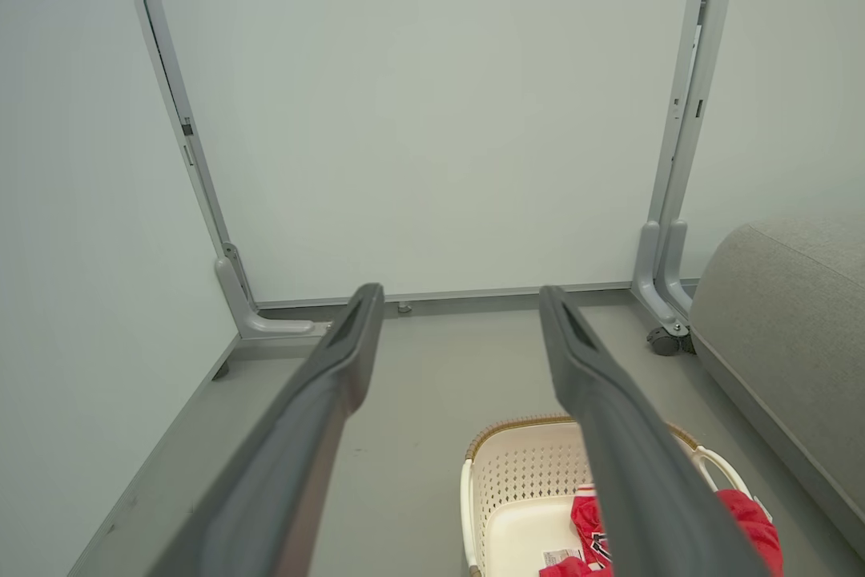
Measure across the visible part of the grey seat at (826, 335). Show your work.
True span ~ 41.8 cm
Opposite edges: (826, 214), (826, 514)
Apparent span = 514 - 214 = 300 px
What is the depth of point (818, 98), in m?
0.782
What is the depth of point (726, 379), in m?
0.650
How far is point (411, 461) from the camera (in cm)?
64.4
